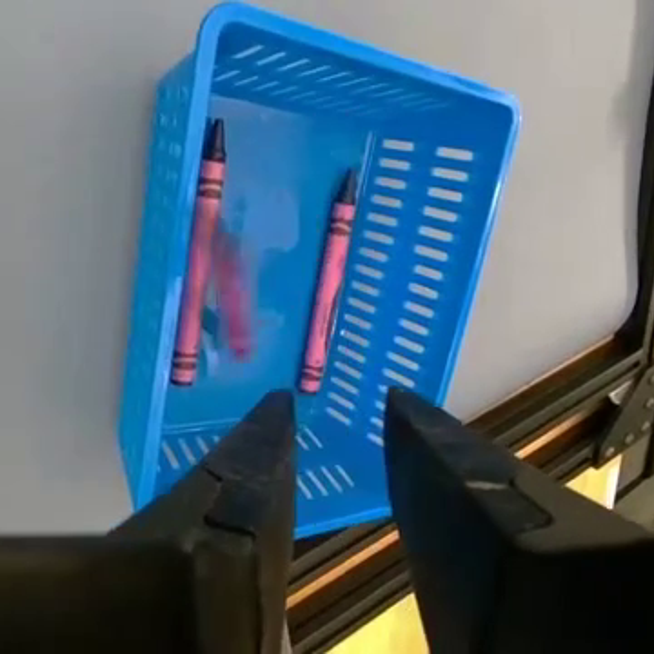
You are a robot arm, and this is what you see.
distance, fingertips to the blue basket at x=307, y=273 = 12.9 cm
